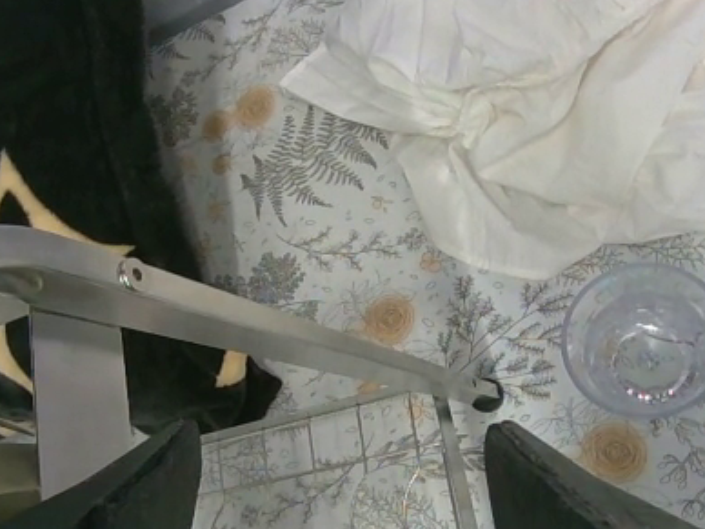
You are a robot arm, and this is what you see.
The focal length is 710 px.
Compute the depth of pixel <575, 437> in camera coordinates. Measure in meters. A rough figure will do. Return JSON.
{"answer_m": 0.45}
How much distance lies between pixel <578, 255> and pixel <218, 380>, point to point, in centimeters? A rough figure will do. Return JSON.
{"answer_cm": 27}
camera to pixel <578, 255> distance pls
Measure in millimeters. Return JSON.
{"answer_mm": 477}
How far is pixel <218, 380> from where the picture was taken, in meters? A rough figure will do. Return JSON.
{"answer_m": 0.52}
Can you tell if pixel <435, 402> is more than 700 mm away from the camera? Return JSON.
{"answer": false}
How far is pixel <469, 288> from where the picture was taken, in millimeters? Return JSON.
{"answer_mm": 513}
